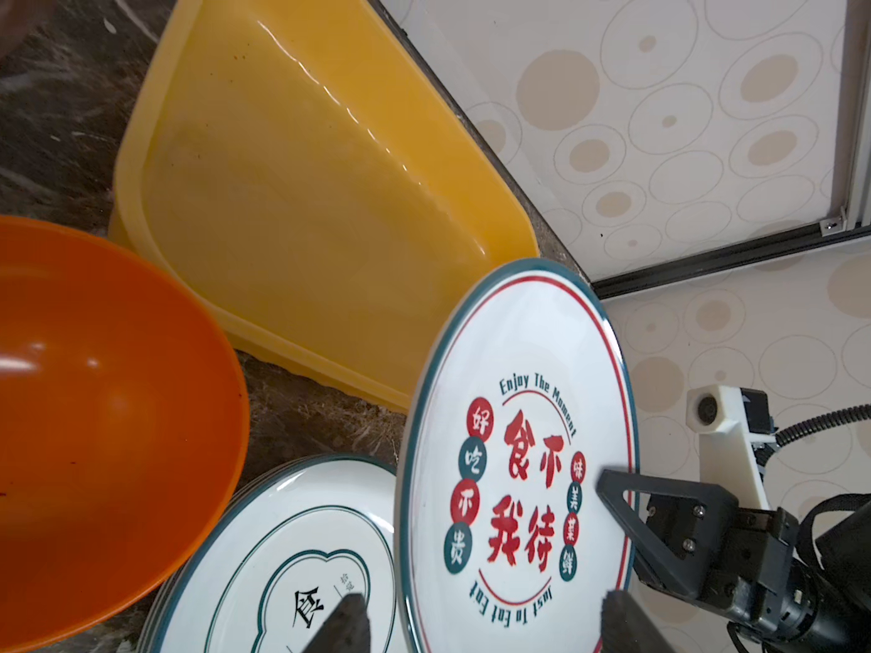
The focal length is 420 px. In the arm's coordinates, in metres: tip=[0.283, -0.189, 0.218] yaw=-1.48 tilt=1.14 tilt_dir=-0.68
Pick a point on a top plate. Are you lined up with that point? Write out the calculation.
Top plate: at (511, 547)
Spot straight below the gripper: (129, 555)
Error right in the picture ≈ 0.091 m
Error up in the picture ≈ 0.004 m
Picture right, in the arm's axes = (cos(yaw), sin(yaw)) = (cos(-1.48), sin(-1.48)) = (0.091, -0.996)
Picture up, in the arm's axes = (-sin(yaw), cos(yaw)) = (0.996, 0.091)
Move = error right × picture right + error up × picture up = 0.091 × (0.091, -0.996) + 0.004 × (0.996, 0.091) = (0.012, -0.090) m
Target = tip + move = (0.283, -0.189) + (0.012, -0.090) = (0.295, -0.279) m
Length of the move = √(0.012² + (-0.090)²) = 0.091 m
Lined up (within 0.02 m)? 0.091 ≥ 0.02, so no
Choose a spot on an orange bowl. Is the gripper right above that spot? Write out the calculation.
Orange bowl: at (68, 414)
Spot straight below the gripper: (129, 555)
Error right in the picture ≈ -0.040 m
Error up in the picture ≈ 0.055 m
Picture right, in the arm's axes = (cos(yaw), sin(yaw)) = (cos(-1.48), sin(-1.48)) = (0.091, -0.996)
Picture up, in the arm's axes = (-sin(yaw), cos(yaw)) = (0.996, 0.091)
Move = error right × picture right + error up × picture up = -0.040 × (0.091, -0.996) + 0.055 × (0.996, 0.091) = (0.051, 0.045) m
Target = tip + move = (0.283, -0.189) + (0.051, 0.045) = (0.334, -0.144) m
Length of the move = √(0.051² + 0.045²) = 0.068 m
Lined up (within 0.02 m)? 0.068 ≥ 0.02, so no
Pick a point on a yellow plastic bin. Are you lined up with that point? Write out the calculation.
Yellow plastic bin: at (310, 192)
Spot straight below the gripper: (129, 555)
Error right in the picture ≈ 0.072 m
Error up in the picture ≈ 0.229 m
Picture right, in the arm's axes = (cos(yaw), sin(yaw)) = (cos(-1.48), sin(-1.48)) = (0.091, -0.996)
Picture up, in the arm's axes = (-sin(yaw), cos(yaw)) = (0.996, 0.091)
Move = error right × picture right + error up × picture up = 0.072 × (0.091, -0.996) + 0.229 × (0.996, 0.091) = (0.235, -0.051) m
Target = tip + move = (0.283, -0.189) + (0.235, -0.051) = (0.518, -0.240) m
Length of the move = √(0.235² + (-0.051)²) = 0.240 m
Lined up (within 0.02 m)? 0.240 ≥ 0.02, so no
